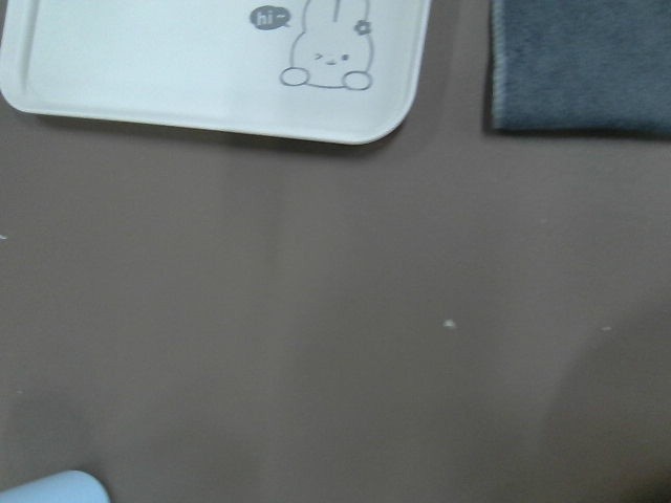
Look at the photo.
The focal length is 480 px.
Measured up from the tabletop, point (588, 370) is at 0.0 centimetres.
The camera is 29.7 centimetres above the tabletop.
